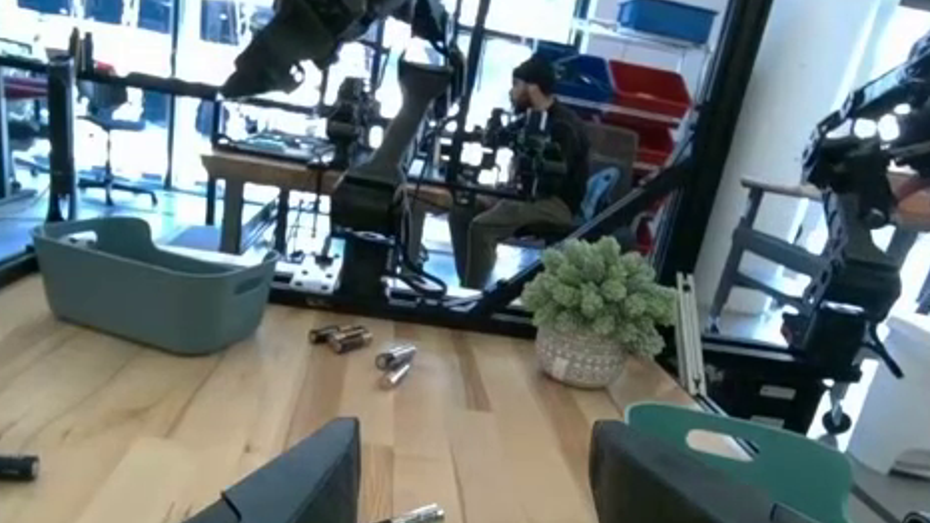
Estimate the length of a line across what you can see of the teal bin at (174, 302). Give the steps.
Physical size ≈ 17.8 cm
Opposite edges: (39, 255), (263, 314)
Apparent size = √((263 - 39)² + (314 - 255)²) = 232 px
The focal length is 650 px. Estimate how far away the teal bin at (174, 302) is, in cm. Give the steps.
Distance from the camera = focal length · physical size / apparent size = 650 · 17.8 / 232 = 49.9 cm
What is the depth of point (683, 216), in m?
0.76
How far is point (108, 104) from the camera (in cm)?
299.8
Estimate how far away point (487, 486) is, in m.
0.40
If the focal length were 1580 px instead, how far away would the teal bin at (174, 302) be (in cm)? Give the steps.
Distance from the camera = focal length · physical size / apparent size = 1580 · 17.8 / 232 = 121.2 cm
